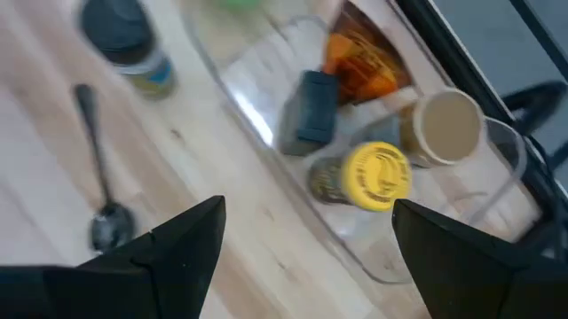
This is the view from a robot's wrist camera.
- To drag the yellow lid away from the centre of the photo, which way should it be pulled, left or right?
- Right
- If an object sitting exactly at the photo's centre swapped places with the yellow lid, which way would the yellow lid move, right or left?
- Left
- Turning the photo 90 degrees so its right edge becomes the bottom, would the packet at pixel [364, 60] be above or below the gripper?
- Below
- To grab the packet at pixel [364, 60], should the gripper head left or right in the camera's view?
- Right
